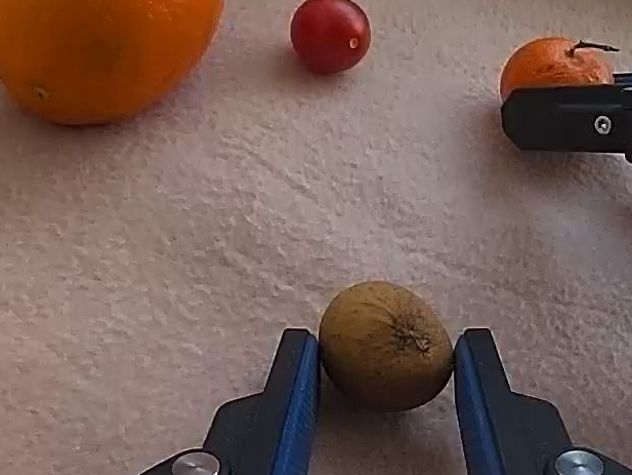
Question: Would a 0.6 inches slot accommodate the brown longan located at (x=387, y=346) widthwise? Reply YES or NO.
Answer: NO

